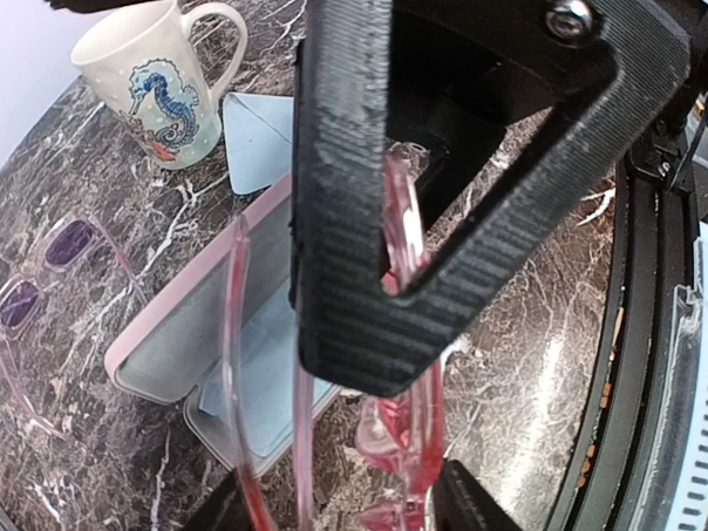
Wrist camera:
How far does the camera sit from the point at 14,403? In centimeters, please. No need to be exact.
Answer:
about 25 centimeters
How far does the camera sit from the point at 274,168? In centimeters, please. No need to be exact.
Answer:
about 32 centimeters
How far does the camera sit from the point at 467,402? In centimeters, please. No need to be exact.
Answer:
about 23 centimeters
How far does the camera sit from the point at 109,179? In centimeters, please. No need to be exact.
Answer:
about 35 centimeters
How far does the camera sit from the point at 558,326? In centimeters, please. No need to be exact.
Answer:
about 24 centimeters
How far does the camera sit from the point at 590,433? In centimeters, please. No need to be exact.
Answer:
about 21 centimeters
